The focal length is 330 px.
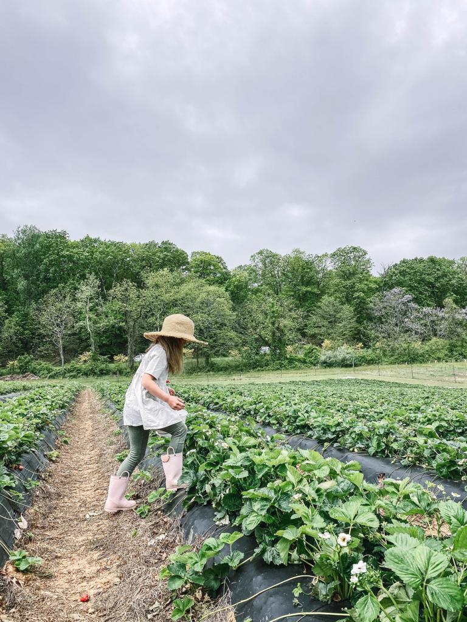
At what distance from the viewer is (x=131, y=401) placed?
3.22m

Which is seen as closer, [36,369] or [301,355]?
[36,369]

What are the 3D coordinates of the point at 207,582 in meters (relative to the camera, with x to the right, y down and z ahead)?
(-0.15, 1.50, 1.84)

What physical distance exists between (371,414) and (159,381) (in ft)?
12.3

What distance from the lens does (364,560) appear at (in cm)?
158

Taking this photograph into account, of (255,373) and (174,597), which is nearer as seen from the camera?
(174,597)

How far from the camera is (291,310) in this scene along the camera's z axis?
42875 mm

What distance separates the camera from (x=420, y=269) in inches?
2085

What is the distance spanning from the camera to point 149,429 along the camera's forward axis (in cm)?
304

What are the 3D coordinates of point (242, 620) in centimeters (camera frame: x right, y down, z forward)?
(5, 151, 162)

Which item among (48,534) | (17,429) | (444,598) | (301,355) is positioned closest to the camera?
(444,598)

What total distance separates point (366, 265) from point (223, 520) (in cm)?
5448

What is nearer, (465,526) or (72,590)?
(465,526)

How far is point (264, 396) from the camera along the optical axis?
748 centimetres

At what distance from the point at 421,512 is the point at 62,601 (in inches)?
94.1

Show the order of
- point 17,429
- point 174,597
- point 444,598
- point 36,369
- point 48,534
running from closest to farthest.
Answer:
point 444,598 → point 174,597 → point 48,534 → point 17,429 → point 36,369

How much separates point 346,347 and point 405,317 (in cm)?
1403

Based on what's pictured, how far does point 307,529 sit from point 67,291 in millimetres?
39970

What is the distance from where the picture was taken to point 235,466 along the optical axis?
2350mm

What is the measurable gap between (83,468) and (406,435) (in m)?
5.01

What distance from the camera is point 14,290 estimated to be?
4175 cm

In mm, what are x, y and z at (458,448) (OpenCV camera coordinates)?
(2278, 1396, 3373)

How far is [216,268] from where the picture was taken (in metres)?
51.8
